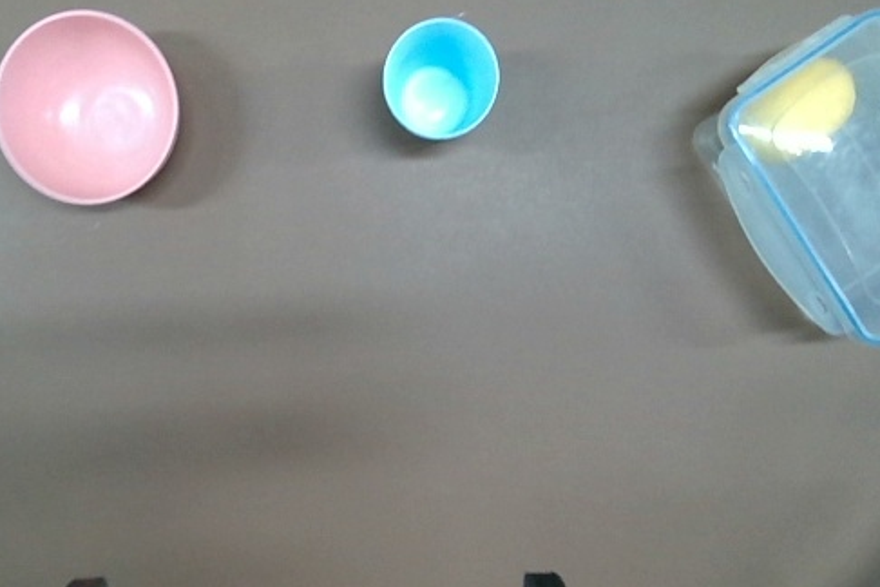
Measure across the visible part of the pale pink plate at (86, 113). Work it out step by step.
Real span ≈ 13.5 cm
Edge pixels: (85, 11), (85, 203)
Apparent span = 203 − 11 = 192 px
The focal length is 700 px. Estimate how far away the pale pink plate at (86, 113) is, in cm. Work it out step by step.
Distance = focal length × real span ÷ apparent span = 700 × 13.5 ÷ 192 = 49.2 cm
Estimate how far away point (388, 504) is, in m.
0.575
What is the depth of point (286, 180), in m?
0.551
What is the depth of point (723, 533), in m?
0.565
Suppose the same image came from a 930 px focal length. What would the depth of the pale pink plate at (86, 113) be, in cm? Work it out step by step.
Distance = focal length × real span ÷ apparent span = 930 × 13.5 ÷ 192 = 65.4 cm
